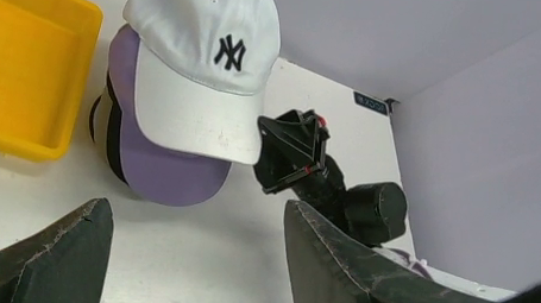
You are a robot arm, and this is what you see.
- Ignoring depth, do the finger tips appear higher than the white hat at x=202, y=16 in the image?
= no
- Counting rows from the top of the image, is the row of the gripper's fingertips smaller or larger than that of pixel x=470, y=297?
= smaller
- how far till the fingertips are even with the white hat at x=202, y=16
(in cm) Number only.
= 33.4
